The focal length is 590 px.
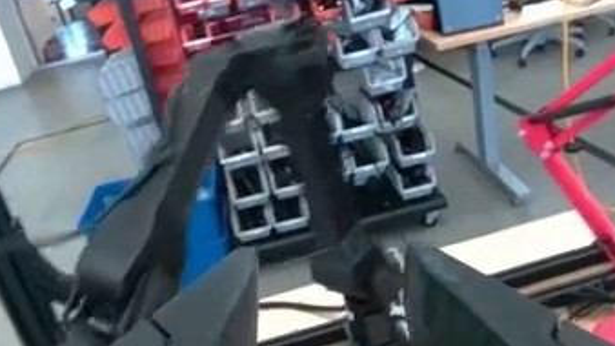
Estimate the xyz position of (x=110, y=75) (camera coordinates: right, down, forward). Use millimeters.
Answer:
(-912, -449, 2638)

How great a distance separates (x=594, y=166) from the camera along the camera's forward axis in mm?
2757

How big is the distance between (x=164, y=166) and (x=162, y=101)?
228.2 cm

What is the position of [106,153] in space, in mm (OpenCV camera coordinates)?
(-1413, -134, 4019)

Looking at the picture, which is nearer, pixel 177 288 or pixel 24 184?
pixel 177 288

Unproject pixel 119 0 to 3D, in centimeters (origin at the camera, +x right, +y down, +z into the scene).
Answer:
(-81.0, -73.8, 245.0)

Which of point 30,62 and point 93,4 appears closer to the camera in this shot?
point 93,4

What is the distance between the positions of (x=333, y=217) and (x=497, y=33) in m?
1.829

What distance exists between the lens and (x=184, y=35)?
2.308 meters

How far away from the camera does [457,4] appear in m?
2.241

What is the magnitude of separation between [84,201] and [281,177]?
1588 millimetres

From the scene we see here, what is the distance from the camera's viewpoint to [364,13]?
85.21 inches

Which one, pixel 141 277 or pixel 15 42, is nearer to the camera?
pixel 141 277

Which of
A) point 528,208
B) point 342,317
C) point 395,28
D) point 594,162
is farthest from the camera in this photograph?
point 594,162

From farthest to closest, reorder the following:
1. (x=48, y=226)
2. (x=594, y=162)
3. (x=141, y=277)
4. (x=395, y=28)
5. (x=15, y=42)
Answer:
(x=15, y=42) → (x=48, y=226) → (x=594, y=162) → (x=395, y=28) → (x=141, y=277)

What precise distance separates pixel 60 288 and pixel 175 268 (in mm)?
224

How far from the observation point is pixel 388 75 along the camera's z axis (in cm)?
227.6

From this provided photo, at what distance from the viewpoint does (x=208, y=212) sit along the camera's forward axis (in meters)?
2.265

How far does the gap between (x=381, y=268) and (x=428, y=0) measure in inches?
75.80

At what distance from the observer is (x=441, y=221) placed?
2502 millimetres

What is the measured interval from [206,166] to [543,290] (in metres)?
0.489

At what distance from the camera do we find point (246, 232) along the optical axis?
7.712 ft

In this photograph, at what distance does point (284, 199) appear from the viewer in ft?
7.656
